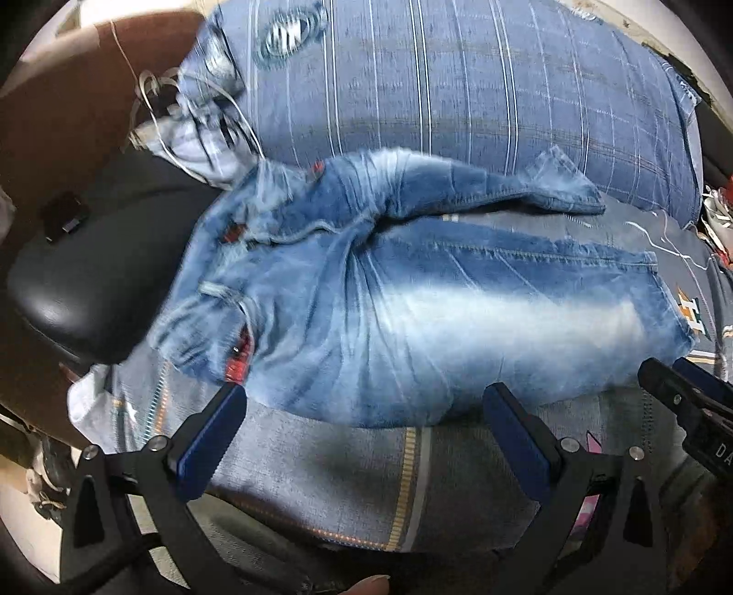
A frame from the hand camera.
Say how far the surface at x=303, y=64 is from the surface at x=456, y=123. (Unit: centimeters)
28.3
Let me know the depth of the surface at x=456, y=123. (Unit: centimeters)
37.5
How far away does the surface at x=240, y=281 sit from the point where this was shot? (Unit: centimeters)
23.0
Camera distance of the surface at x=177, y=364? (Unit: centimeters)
18.0
